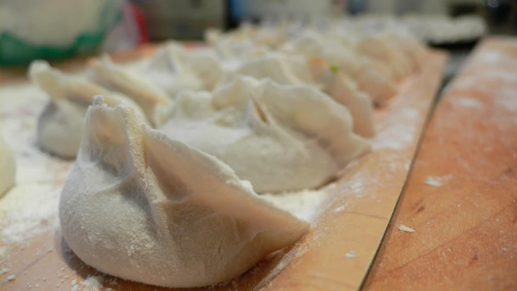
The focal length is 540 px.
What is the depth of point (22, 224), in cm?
18.3
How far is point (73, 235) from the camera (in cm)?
15.9
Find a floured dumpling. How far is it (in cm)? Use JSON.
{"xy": [163, 208], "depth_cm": 14.9}
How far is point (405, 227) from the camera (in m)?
0.163
